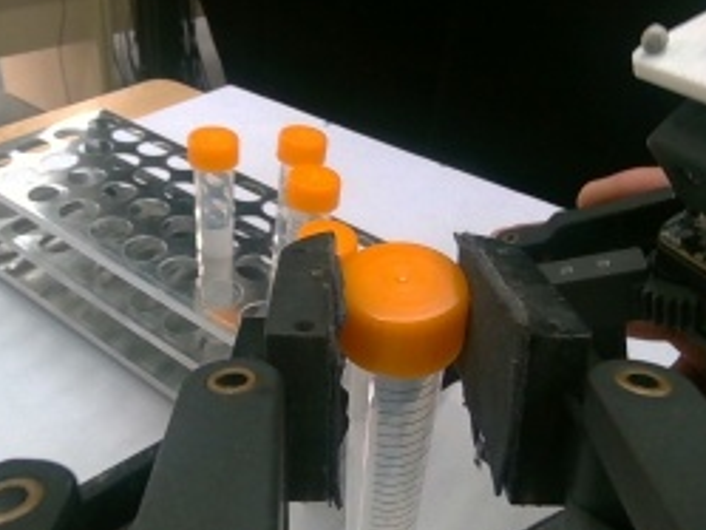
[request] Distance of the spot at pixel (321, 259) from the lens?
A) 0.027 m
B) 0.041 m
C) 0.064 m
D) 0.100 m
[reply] D
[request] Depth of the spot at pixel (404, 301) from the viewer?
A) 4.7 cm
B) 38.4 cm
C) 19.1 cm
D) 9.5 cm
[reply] D
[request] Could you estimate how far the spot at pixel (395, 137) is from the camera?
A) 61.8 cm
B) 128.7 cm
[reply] B
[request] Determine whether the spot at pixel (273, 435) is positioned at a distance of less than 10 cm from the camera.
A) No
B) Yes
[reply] B
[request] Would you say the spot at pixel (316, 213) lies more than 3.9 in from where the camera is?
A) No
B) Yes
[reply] B
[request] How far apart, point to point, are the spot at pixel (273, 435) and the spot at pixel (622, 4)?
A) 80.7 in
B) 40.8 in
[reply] B
